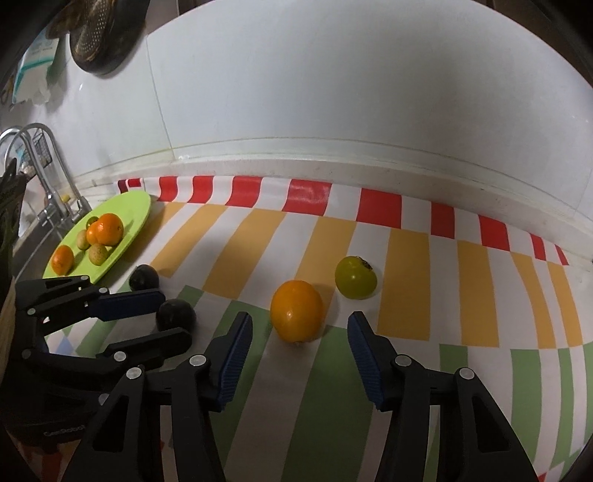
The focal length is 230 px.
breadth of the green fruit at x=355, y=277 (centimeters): 2.8
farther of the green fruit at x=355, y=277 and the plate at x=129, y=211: plate
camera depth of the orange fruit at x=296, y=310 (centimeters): 12.2
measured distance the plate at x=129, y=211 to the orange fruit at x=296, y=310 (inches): 11.3
